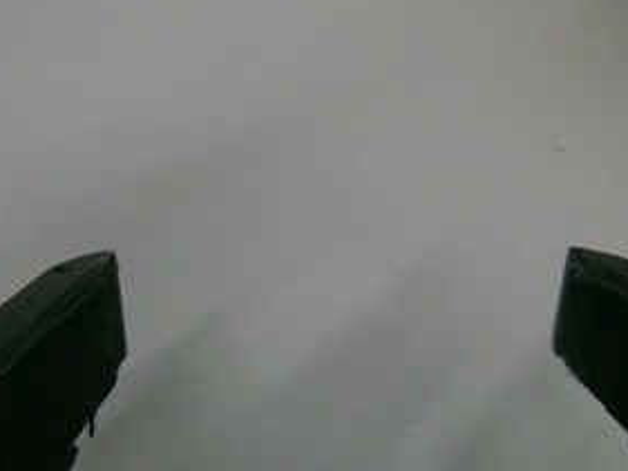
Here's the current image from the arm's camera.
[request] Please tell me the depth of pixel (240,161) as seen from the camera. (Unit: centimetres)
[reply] approximately 15.8 cm
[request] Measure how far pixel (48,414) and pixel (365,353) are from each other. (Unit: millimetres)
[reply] approximately 80 mm
